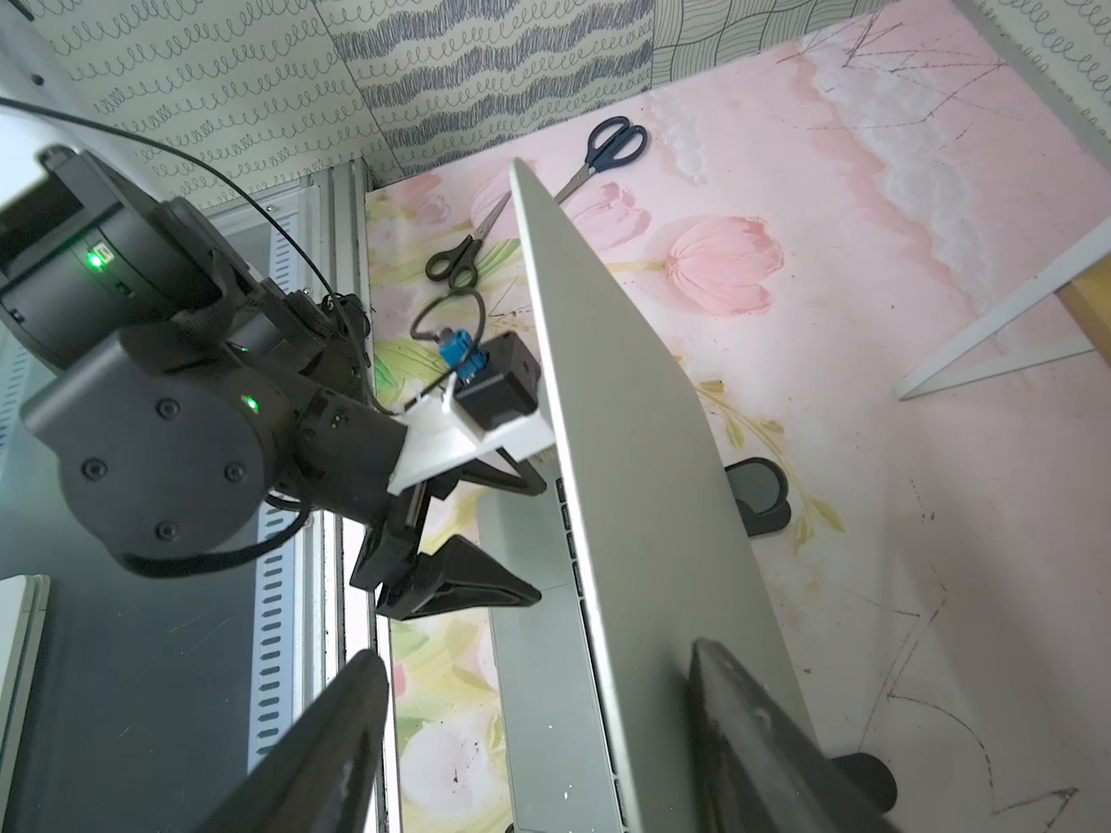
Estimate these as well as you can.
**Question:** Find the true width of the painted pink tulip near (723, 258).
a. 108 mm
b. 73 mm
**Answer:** a. 108 mm

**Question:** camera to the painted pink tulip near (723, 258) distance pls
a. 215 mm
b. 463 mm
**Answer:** b. 463 mm

